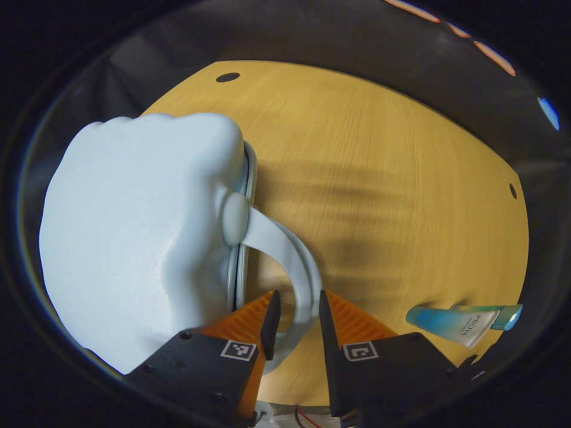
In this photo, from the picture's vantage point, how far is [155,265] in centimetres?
9.0

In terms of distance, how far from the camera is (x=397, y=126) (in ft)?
0.892

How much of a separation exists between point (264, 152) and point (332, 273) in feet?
0.646

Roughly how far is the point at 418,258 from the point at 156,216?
28.9cm

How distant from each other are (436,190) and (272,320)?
31.3 cm

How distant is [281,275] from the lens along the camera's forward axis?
200 millimetres

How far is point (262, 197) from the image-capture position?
23.0 centimetres

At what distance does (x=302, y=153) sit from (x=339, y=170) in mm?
58

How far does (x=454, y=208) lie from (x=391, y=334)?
0.298m

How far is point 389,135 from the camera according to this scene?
0.264 metres

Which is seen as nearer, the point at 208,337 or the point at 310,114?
the point at 208,337

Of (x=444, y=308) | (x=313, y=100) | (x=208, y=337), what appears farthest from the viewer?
(x=313, y=100)

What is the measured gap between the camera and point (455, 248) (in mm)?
210

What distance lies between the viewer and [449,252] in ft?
0.685

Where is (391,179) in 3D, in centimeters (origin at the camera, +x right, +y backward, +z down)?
(15.1, -23.9, -5.7)

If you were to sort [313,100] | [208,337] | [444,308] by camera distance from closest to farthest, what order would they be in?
1. [208,337]
2. [444,308]
3. [313,100]

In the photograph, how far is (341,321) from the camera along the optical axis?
89mm

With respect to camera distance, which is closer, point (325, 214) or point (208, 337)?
point (208, 337)

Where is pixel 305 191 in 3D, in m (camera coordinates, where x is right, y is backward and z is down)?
(0.024, -0.232, -0.031)

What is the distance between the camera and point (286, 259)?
0.443ft

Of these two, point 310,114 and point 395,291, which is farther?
point 310,114

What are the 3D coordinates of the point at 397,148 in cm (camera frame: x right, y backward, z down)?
(18.1, -25.6, -12.5)

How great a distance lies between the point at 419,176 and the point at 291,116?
9.11 inches
